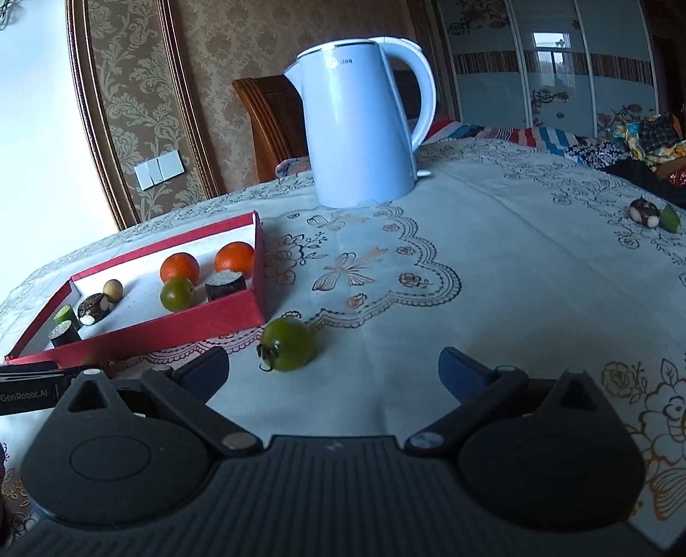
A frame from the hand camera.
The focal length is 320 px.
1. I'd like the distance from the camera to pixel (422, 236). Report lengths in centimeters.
31.0
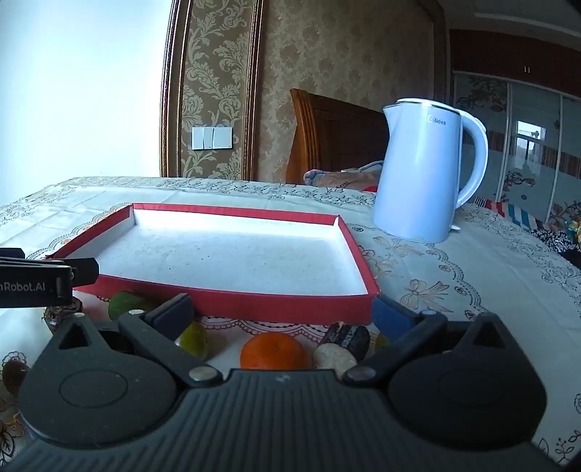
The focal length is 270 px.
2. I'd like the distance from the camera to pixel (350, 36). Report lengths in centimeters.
134.2
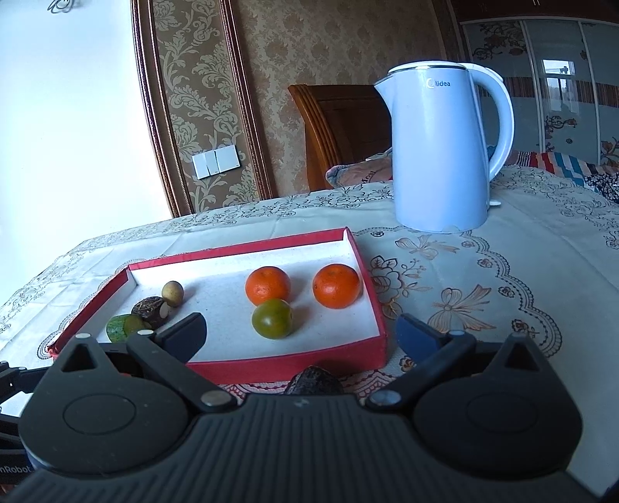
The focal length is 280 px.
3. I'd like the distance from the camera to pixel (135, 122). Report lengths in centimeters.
80.1
